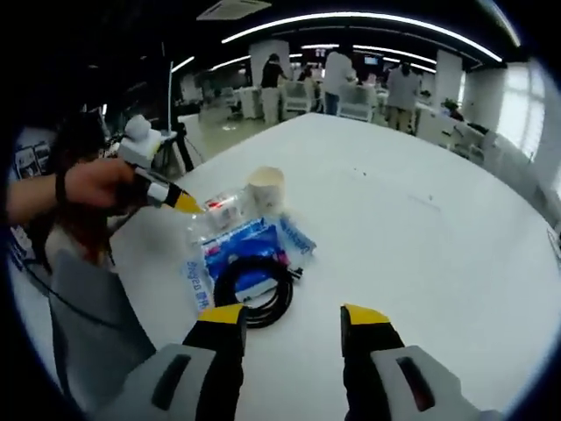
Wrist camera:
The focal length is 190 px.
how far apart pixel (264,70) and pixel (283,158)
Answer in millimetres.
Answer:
about 3295 millimetres
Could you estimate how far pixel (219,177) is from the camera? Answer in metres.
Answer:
about 0.511 metres
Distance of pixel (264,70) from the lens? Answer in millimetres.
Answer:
about 2603 millimetres
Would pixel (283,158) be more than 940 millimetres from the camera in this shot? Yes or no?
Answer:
no
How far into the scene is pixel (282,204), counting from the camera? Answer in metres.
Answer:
about 0.395 metres
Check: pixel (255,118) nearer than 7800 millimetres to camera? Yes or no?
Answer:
yes
